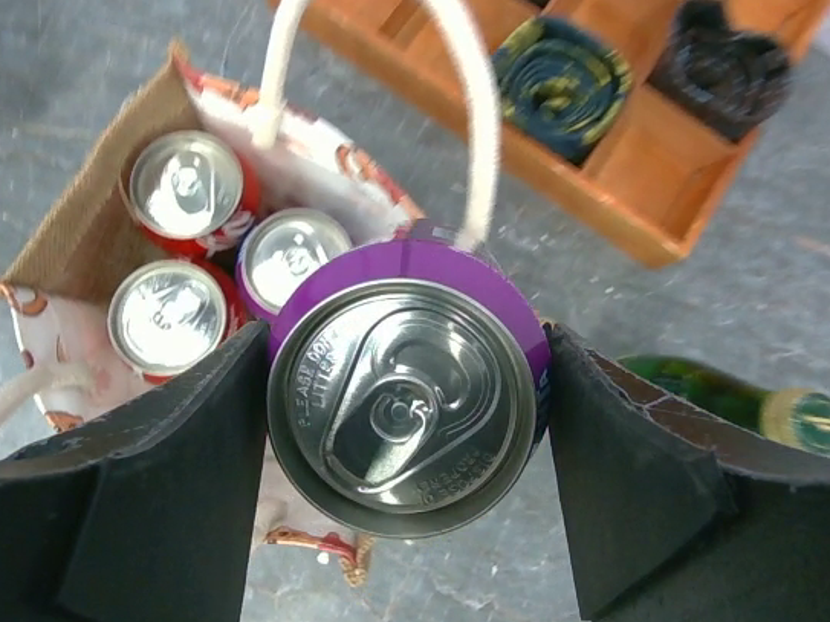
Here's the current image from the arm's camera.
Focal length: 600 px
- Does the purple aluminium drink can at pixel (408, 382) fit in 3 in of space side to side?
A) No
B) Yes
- B) Yes
